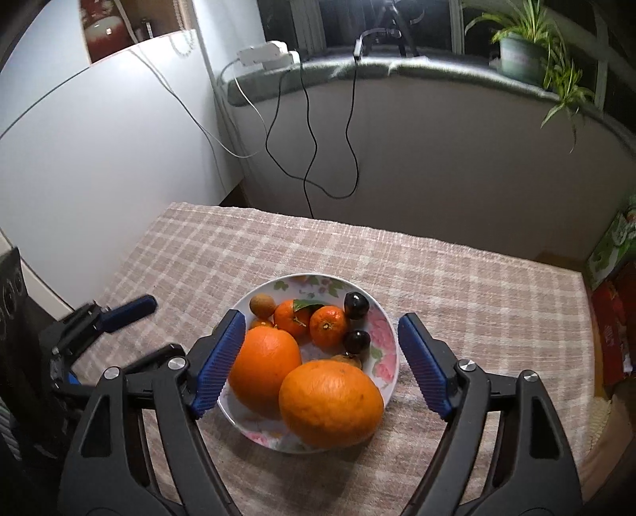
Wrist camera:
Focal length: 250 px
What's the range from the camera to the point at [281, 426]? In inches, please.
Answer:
6.8 in or so.
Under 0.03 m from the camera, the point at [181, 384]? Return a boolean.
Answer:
False
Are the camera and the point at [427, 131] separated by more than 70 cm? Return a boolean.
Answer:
False
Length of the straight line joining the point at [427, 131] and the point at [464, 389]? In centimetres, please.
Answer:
Around 51.5 cm, point to point.
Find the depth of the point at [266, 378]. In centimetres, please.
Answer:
It's roughly 16.4 cm from the lens.
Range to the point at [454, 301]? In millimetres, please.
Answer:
It's about 244 mm away.
